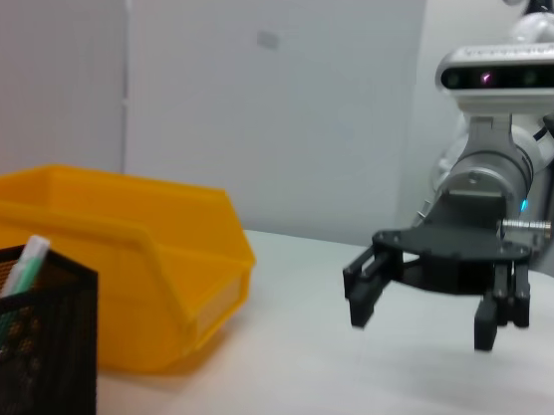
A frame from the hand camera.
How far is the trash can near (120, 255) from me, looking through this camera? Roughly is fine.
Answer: 43 centimetres
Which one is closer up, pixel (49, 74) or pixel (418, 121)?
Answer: pixel (49, 74)
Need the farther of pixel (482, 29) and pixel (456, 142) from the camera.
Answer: pixel (482, 29)
